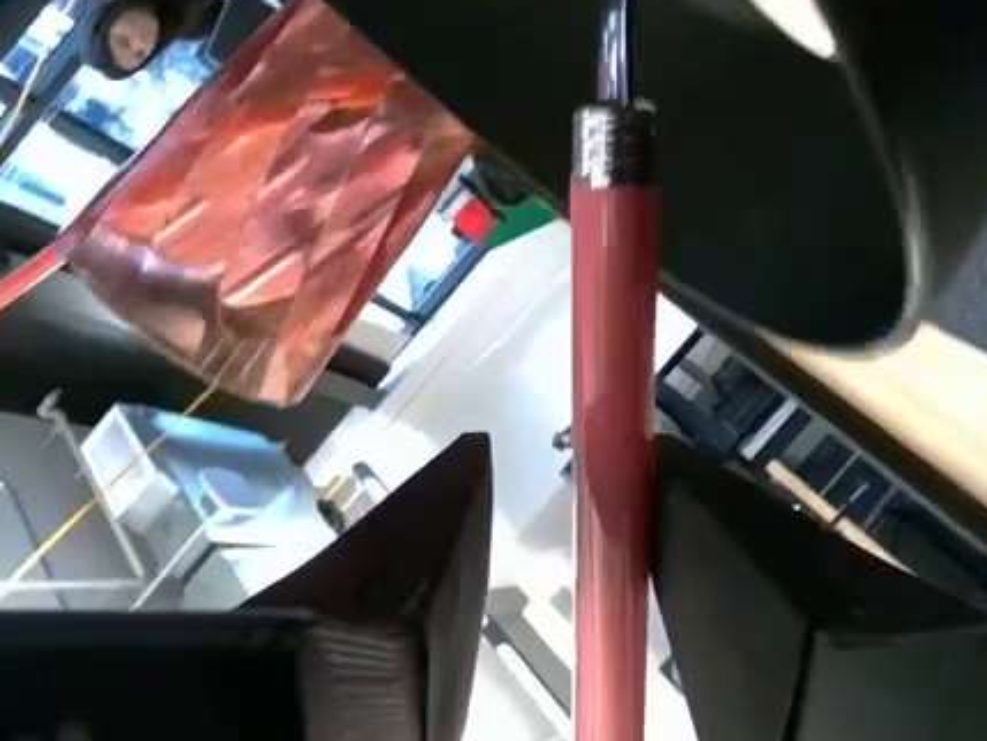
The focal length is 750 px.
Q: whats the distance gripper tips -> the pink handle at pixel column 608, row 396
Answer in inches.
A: Something like 0.7in.
